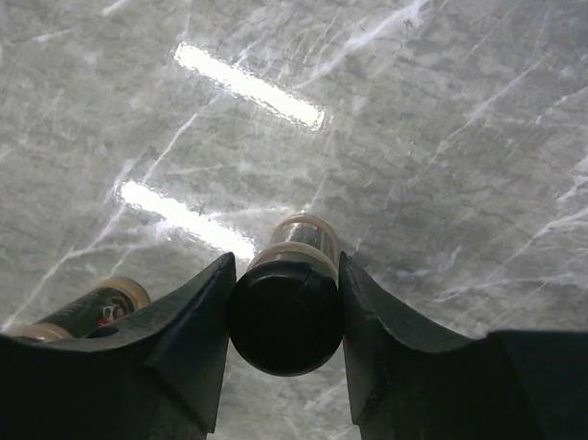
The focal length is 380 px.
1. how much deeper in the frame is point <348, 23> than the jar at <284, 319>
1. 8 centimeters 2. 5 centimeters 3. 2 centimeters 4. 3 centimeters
1. 8 centimeters
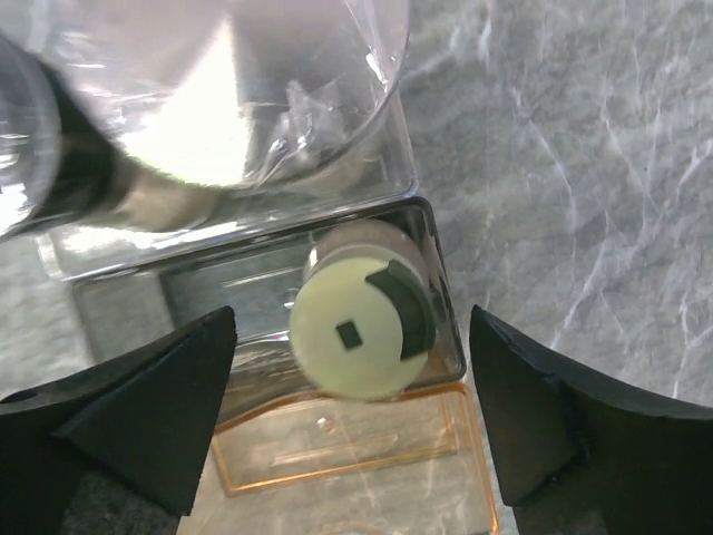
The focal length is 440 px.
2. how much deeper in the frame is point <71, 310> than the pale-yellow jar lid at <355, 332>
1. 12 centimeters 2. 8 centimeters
1. 12 centimeters
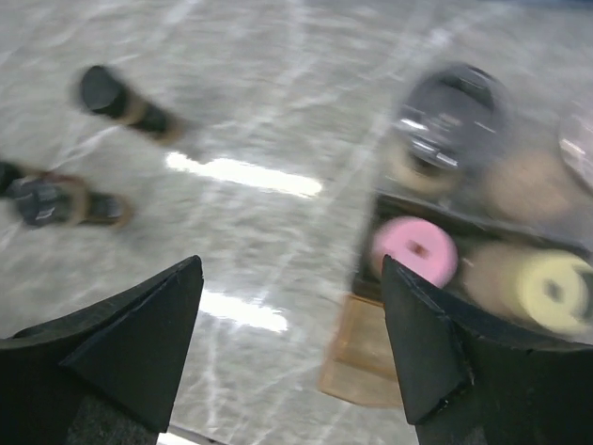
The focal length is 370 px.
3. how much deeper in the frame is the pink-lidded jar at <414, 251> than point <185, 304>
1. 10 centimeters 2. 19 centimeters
1. 10 centimeters
